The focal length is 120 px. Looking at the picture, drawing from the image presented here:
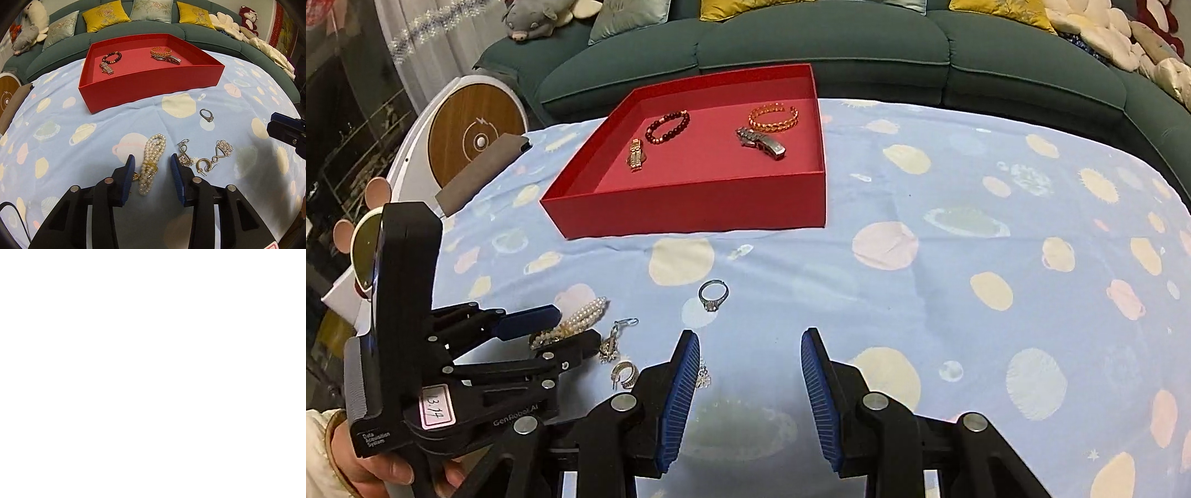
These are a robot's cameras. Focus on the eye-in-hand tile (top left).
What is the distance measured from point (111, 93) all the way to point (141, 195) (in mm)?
124

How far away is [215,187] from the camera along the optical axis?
73mm

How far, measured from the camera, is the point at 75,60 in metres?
0.612

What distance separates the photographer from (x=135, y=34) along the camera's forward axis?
2.004 feet

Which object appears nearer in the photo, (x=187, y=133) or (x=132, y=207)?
(x=132, y=207)

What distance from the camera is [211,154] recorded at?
13.0 cm

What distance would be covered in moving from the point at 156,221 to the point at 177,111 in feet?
0.454

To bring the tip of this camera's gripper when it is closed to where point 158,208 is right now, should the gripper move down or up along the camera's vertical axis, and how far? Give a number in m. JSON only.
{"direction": "down", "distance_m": 0.043}

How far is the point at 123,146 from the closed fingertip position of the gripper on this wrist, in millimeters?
37

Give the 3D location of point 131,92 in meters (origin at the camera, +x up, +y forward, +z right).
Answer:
(0.049, 0.153, -0.031)

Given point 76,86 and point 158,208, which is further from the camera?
point 76,86

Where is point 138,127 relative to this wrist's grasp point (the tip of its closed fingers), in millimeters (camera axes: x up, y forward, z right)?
(36, 17, -19)

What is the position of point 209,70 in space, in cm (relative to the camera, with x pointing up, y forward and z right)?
(9.6, 16.5, 9.2)

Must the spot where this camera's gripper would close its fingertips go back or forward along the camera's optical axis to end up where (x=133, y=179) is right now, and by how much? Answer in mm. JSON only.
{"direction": "back", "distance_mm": 20}

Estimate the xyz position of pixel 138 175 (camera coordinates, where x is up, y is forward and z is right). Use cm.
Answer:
(-4.8, 11.4, -1.6)

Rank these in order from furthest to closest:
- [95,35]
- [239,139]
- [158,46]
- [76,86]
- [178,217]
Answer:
[95,35]
[158,46]
[76,86]
[239,139]
[178,217]

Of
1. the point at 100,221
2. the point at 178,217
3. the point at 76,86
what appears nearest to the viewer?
the point at 100,221

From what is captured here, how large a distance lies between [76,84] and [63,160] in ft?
0.544

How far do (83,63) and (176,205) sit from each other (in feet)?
1.243

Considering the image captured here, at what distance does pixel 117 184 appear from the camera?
7.6 centimetres

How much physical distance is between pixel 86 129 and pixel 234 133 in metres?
0.211

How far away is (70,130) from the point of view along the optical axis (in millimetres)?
140

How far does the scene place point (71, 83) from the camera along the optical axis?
0.672ft

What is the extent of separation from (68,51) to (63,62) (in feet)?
0.292

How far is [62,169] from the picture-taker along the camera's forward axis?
0.108 m

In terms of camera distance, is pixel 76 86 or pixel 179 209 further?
pixel 76 86

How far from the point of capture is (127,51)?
0.285m
